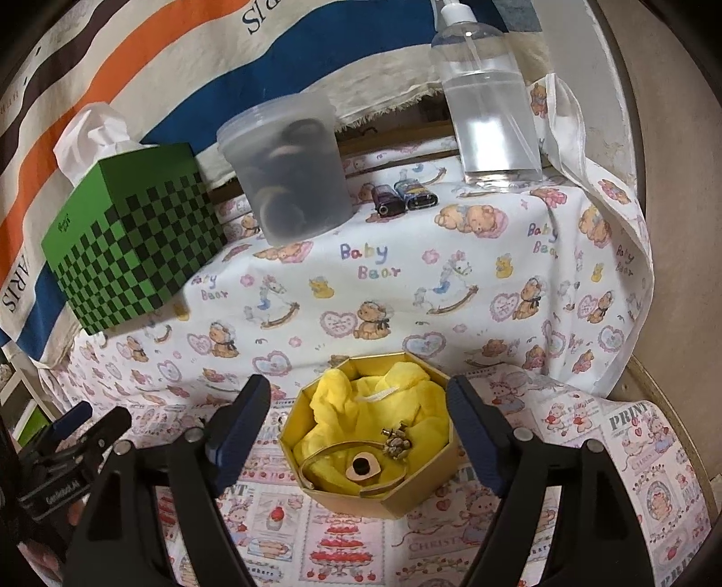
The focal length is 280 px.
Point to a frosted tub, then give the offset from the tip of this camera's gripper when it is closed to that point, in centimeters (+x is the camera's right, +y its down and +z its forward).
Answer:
[289,171], offset (-4.9, -12.8, 4.1)

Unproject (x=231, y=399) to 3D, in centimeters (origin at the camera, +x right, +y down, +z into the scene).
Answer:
(-14.1, 10.5, 27.1)

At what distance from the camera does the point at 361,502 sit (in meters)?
0.123

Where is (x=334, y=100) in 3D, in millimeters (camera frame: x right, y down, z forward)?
(-21, -176, 190)

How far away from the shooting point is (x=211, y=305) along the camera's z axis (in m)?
0.204

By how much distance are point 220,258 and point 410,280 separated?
0.171 m

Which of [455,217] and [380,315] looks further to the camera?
[380,315]

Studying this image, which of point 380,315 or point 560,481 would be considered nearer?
point 560,481

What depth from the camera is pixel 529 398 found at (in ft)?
0.611

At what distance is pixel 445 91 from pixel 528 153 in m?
0.084

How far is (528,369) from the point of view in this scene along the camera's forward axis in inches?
9.06

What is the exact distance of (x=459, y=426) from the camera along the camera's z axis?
9.0 cm

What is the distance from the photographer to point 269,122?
14.3 cm

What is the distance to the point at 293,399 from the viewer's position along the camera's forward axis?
254 mm

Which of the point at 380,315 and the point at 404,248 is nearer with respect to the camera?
the point at 404,248

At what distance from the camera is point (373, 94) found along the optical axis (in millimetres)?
180

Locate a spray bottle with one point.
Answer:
(489, 99)

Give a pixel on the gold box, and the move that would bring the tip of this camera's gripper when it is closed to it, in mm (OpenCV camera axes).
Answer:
(424, 489), offset (37, 72, 4)

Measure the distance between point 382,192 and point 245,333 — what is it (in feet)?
0.540

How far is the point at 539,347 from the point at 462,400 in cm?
18.7
